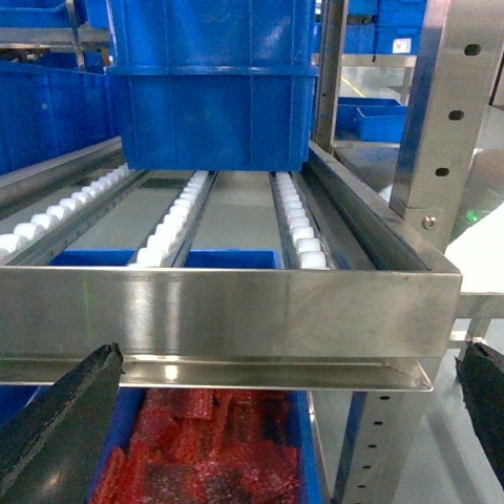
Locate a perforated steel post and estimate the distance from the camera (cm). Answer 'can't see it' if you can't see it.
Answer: (x=447, y=105), 34.3 centimetres
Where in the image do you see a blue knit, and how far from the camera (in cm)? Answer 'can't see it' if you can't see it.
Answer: can't see it
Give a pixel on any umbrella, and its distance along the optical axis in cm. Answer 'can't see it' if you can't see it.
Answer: can't see it
